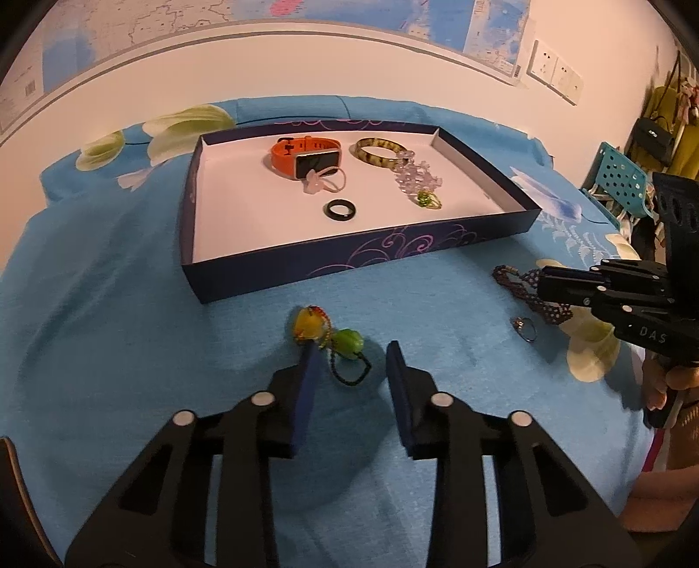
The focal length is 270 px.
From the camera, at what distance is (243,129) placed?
224mm

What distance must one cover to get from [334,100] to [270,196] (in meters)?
0.203

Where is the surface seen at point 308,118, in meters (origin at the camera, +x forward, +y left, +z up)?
(0.293, 0.055, 0.207)

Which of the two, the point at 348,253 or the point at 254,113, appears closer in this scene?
the point at 348,253

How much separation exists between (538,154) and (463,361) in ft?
2.003

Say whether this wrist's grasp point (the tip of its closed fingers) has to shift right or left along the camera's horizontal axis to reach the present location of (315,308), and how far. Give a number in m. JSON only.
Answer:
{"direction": "left", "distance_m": 0.018}

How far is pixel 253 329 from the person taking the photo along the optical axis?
12.9 cm

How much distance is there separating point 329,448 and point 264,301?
8.2cm

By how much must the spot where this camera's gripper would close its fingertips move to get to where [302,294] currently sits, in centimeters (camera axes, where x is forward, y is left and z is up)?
(1.6, 2.7, 2.8)

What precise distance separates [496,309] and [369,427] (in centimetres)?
11.3

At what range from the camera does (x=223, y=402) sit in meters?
0.102

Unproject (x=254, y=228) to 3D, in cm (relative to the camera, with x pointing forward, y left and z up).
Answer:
(17.3, 6.6, 3.6)

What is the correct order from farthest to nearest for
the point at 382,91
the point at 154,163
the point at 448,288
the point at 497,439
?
the point at 382,91
the point at 154,163
the point at 448,288
the point at 497,439

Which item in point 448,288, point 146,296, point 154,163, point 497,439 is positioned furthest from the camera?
point 154,163

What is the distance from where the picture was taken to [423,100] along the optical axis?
342 mm

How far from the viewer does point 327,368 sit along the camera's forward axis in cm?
12.2

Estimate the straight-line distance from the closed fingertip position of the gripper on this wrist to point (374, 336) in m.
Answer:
0.015

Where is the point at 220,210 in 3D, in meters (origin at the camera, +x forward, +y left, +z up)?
(0.179, 0.098, 0.053)

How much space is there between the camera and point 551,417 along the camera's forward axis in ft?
0.372

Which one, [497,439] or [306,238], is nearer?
[497,439]

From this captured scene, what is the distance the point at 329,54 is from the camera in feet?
0.831

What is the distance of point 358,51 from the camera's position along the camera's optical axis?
258 millimetres

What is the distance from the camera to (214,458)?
84 mm

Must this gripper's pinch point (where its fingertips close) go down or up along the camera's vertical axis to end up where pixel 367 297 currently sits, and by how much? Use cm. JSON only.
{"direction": "up", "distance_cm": 2.6}

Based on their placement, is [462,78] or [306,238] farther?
[462,78]

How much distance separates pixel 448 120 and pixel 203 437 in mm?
471

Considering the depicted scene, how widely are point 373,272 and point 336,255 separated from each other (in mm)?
30
